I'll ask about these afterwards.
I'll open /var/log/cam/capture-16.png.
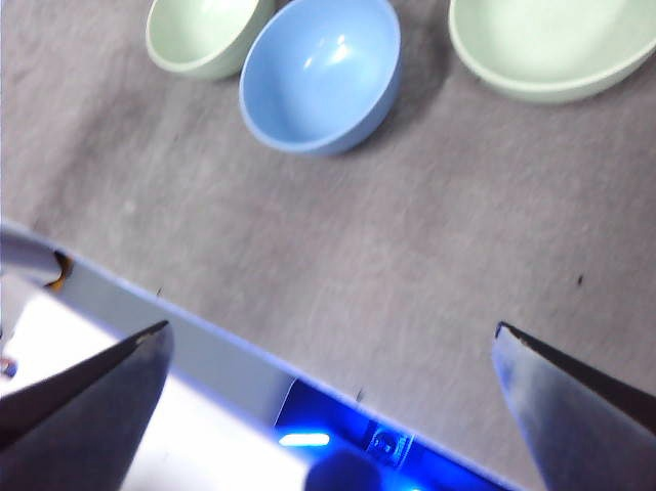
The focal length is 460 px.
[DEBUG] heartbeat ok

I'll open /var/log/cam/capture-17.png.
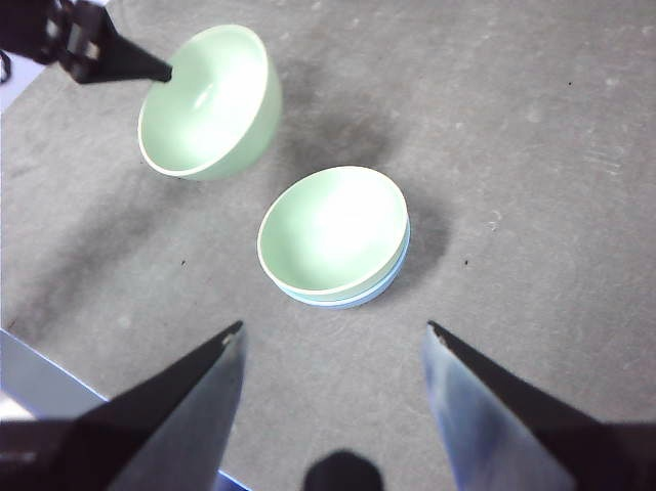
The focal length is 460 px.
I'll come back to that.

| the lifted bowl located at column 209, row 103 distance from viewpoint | 463 mm |
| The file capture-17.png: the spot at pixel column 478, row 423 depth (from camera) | 95 mm |
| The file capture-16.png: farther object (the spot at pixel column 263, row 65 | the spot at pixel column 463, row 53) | the spot at pixel column 263, row 65 |
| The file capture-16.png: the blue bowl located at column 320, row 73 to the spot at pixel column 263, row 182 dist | 110 mm |
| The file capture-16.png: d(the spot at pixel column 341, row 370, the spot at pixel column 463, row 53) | 238 mm |
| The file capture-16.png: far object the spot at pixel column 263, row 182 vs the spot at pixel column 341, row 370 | the spot at pixel column 263, row 182 |
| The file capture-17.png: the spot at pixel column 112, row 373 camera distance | 465 mm |
